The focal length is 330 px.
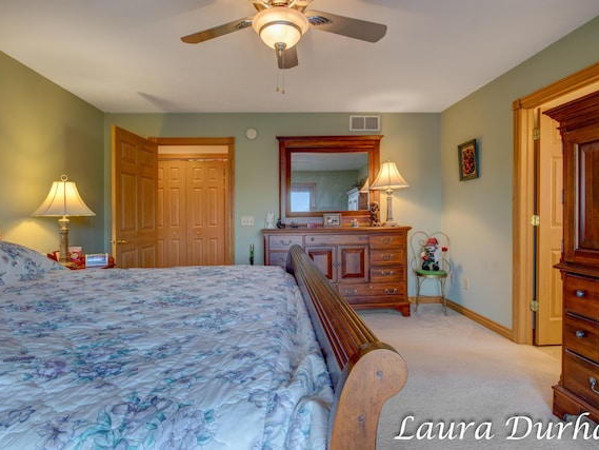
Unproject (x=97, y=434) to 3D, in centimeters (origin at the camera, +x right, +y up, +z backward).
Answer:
(-36, -37, -59)

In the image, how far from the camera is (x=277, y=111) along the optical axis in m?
4.01

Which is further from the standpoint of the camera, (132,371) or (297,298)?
(297,298)

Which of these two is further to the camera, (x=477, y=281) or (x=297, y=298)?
(x=477, y=281)

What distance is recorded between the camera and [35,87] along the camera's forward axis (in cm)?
298

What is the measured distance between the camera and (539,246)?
279cm

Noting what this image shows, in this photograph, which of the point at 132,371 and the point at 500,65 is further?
the point at 500,65

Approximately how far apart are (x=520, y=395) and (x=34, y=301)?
2.67m

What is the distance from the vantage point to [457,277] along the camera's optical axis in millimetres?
3817

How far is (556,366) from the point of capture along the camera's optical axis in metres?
2.41

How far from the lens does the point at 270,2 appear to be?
1.77 meters

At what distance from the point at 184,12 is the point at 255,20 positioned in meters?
0.68

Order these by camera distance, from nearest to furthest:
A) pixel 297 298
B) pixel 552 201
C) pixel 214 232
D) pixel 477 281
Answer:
pixel 297 298
pixel 552 201
pixel 477 281
pixel 214 232

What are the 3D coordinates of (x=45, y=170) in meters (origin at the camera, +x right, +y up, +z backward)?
(-2.35, 0.51, -3.10)

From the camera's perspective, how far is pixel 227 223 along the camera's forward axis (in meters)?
4.08

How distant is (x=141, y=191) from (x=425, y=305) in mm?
3640

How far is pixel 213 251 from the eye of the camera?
213 inches

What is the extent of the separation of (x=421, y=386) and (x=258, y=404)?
186cm

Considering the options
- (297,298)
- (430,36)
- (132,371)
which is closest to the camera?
(132,371)

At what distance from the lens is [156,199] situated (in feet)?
13.4

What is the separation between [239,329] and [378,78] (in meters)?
2.82

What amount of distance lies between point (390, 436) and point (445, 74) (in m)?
2.94

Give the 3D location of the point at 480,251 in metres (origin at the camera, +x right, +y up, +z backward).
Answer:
(1.88, -0.27, -3.38)
